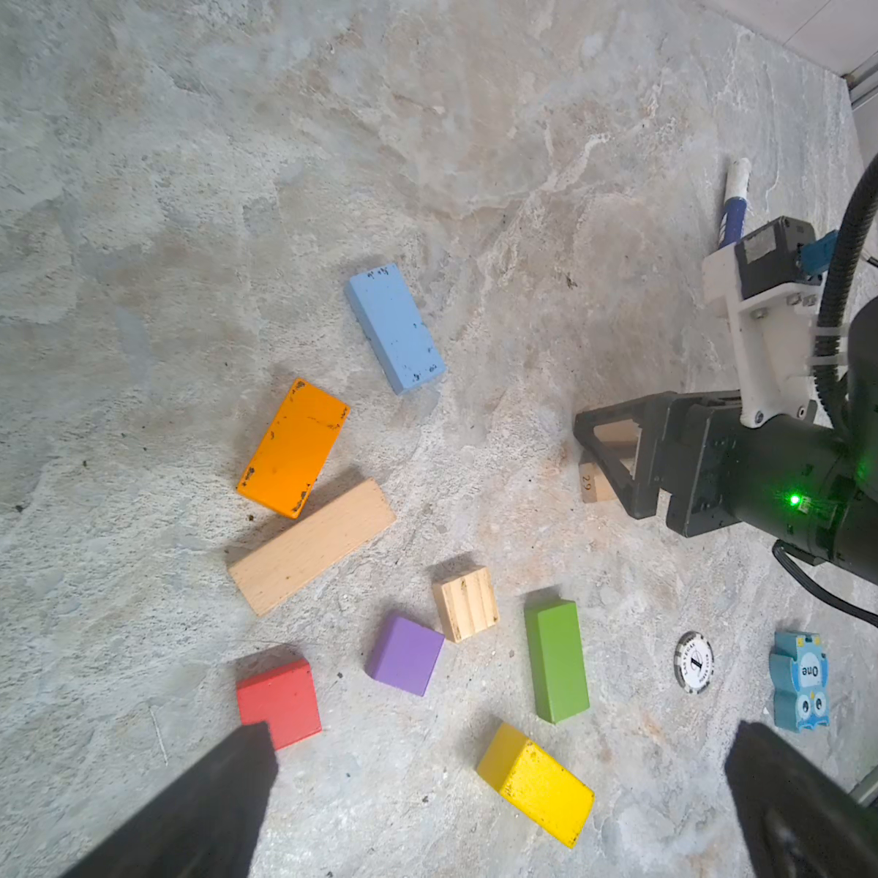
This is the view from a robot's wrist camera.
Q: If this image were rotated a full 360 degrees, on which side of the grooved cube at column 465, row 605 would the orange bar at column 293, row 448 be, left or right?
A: Left
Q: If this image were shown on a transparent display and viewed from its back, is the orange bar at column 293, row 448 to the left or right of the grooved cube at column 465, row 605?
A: Right
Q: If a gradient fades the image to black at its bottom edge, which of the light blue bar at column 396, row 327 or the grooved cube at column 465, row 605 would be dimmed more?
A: The grooved cube
